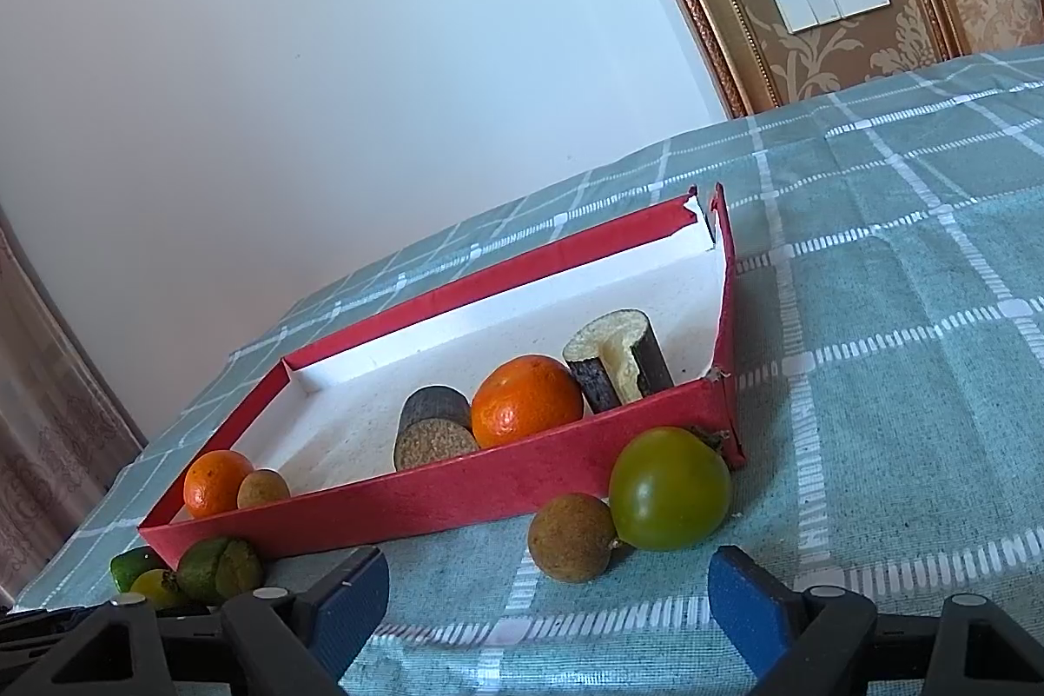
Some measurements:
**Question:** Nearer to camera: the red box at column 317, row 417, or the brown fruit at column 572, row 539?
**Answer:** The brown fruit is closer to the camera.

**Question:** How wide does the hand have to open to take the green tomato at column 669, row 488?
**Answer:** Roughly 33 millimetres.

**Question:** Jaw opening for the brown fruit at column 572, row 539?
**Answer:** I'd say 26 millimetres.

